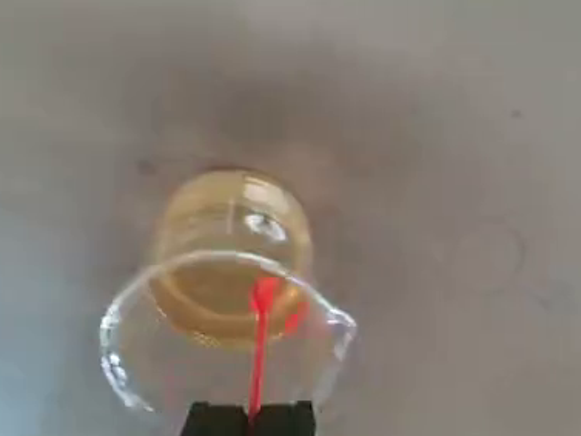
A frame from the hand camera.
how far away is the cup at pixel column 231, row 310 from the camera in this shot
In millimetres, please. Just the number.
270

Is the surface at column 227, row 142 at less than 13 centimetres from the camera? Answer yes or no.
No

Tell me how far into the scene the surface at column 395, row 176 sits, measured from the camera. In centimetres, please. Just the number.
26.9

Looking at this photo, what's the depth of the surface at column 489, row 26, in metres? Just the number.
0.245

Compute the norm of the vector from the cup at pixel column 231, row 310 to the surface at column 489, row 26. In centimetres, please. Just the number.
16.3

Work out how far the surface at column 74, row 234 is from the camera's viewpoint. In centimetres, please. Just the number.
27.8

